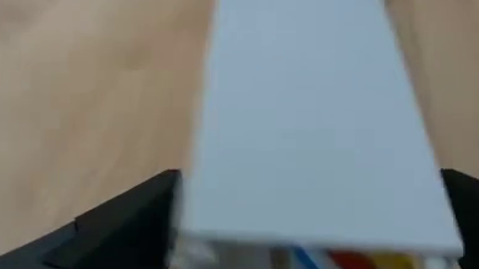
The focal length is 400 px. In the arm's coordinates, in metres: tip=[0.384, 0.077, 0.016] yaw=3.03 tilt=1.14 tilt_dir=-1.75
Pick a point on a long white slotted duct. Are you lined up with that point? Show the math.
Long white slotted duct: at (307, 101)
Going straight down, the gripper lands at: (316, 187)
Gap right in the image ≈ -0.008 m
Gap up in the image ≈ 0.005 m
Image right, in the arm's axes = (cos(yaw), sin(yaw)) = (cos(3.03), sin(3.03)) = (-0.994, 0.111)
Image up, in the arm's axes = (-sin(yaw), cos(yaw)) = (-0.111, -0.994)
Move = gap right * image right + gap up * image up = -0.008 * (-0.994, 0.111) + 0.005 * (-0.111, -0.994) = (0.007, -0.006) m
Target = tip + move = (0.384, 0.077) + (0.007, -0.006) = (0.391, 0.071) m
Distance to move = sqrt(0.007^2 + (-0.006)^2) = 0.009 m
Lined up (within 0.02 m)? 0.009 < 0.02, so yes
